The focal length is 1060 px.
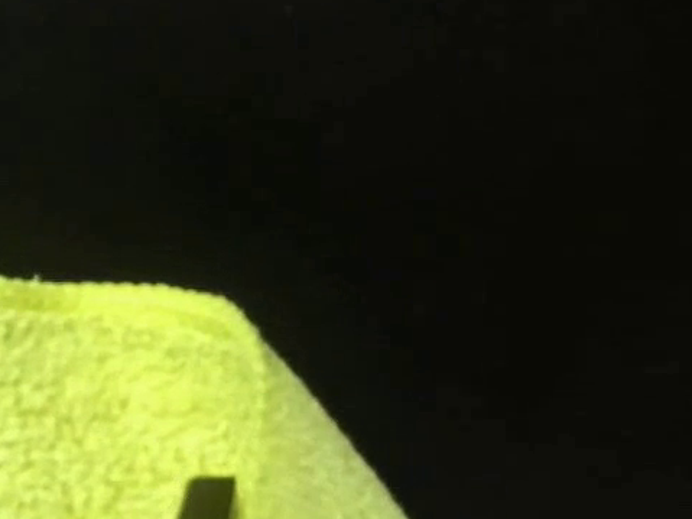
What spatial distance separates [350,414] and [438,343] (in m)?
0.020

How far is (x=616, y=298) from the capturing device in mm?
194

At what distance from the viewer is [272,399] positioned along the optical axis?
16.4cm

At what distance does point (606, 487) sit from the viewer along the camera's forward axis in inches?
7.87

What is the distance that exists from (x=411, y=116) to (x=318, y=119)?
0.016 metres

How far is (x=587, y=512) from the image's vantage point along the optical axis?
0.200m

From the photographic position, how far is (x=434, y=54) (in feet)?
0.592

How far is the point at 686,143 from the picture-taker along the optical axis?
0.193 m

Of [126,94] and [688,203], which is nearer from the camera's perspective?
[126,94]

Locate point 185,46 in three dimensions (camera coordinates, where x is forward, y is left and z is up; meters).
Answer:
(0.172, 0.025, 0.033)

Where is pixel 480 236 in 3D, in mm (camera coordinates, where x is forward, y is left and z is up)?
(187, -23, 4)

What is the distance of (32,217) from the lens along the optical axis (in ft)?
0.561

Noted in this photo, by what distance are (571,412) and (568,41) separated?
0.066m

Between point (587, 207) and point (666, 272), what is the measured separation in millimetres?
20

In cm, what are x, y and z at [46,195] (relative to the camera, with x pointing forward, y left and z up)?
(17.1, 4.8, 1.0)

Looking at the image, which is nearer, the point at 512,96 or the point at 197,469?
the point at 197,469

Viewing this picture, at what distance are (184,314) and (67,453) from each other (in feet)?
0.091

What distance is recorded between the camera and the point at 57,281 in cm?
17.3

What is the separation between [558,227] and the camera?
19.0 centimetres
